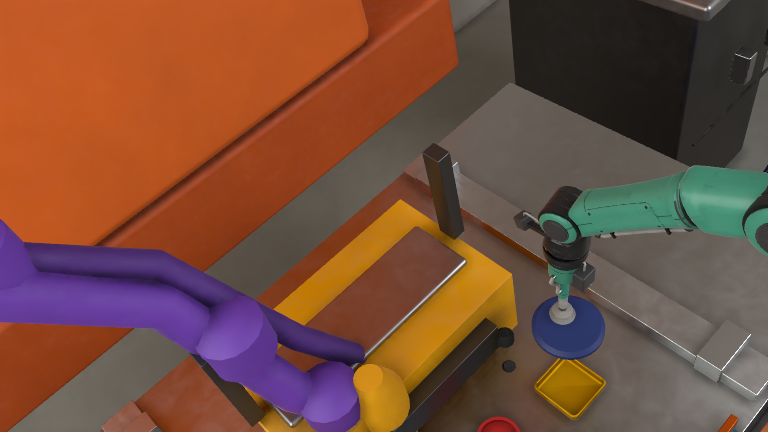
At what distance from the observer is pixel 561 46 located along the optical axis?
88.53 inches

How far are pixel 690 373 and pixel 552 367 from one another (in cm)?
25.4

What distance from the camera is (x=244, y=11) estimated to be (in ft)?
4.867

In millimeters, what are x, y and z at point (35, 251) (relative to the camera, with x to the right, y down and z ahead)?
(-422, 43, 853)

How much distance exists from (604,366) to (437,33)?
1019mm

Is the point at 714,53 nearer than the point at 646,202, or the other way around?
the point at 646,202

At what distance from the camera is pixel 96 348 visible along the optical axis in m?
1.651

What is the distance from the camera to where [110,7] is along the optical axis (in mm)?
1284

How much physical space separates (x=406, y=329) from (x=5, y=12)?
86.5 cm

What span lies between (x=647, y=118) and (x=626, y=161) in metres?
0.564

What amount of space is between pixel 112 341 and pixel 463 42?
232.1 centimetres

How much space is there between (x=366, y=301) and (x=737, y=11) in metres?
1.412

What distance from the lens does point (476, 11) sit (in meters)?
3.512

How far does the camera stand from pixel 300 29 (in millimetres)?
1609

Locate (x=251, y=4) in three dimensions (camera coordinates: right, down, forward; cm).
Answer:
(-28.0, -44.7, 148.7)

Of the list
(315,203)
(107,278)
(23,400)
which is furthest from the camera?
(315,203)

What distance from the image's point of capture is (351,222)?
1.739 meters

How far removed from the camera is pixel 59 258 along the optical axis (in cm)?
87.1

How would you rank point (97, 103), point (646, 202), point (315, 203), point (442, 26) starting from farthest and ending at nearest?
point (315, 203), point (442, 26), point (97, 103), point (646, 202)

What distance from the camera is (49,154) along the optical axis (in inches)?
52.77

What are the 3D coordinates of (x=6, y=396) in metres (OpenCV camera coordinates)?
(-0.827, 0.395, 1.542)

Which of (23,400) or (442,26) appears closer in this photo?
(23,400)

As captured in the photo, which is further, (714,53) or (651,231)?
(714,53)
